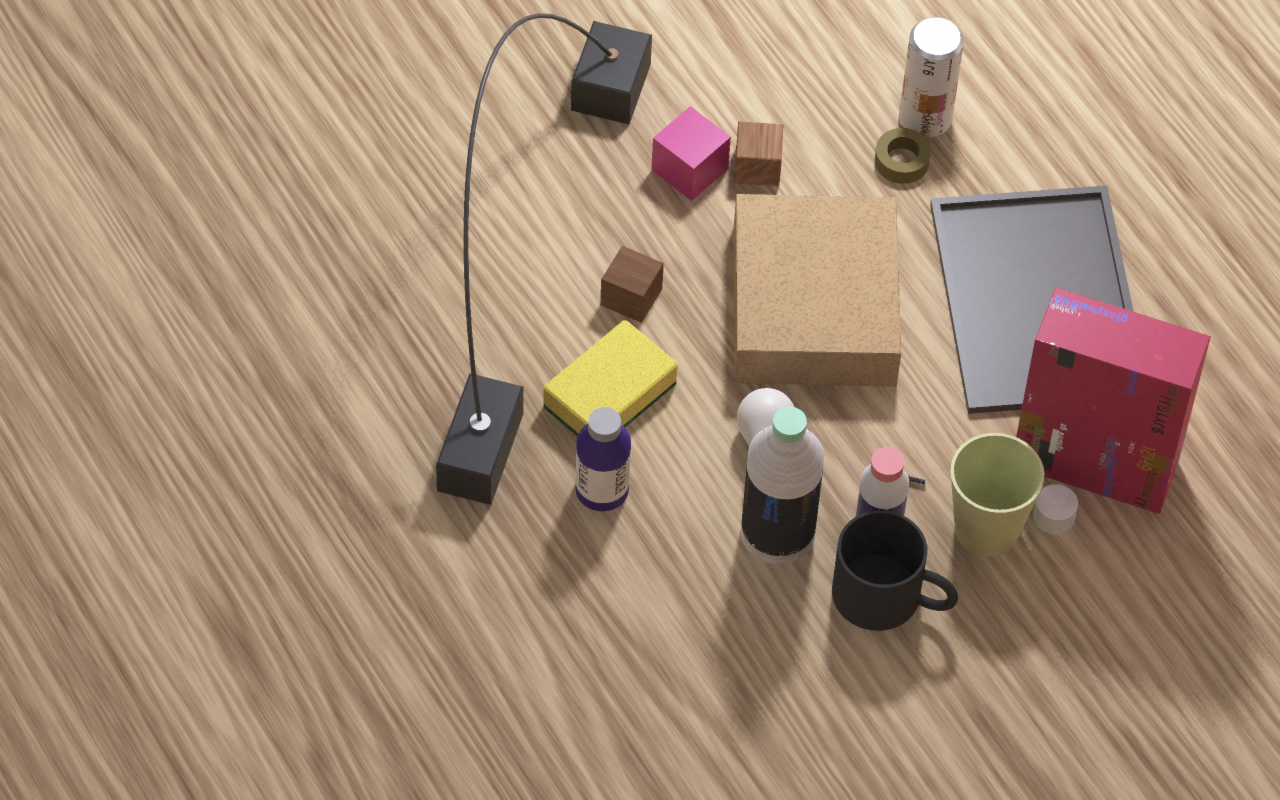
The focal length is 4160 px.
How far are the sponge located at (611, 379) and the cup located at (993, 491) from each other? 37 centimeters
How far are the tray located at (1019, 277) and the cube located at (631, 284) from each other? 38 centimeters
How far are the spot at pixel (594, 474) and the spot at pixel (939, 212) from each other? 48 centimeters
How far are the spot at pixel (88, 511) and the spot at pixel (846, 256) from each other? 76 centimeters
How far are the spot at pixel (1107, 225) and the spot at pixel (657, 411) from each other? 49 centimeters
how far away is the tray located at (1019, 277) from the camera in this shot 403 centimeters
